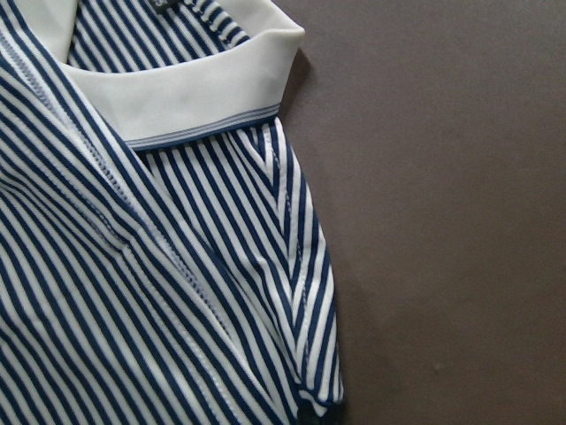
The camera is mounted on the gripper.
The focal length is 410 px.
### Give me the range from the camera to point [182, 398]. No need to be exact.
15 centimeters.

### depth from camera for point [383, 23]
No need to be exact.
19 centimeters.

### In this image, is point [531, 368] over 30 centimeters away from the camera? (Y/N)
N.

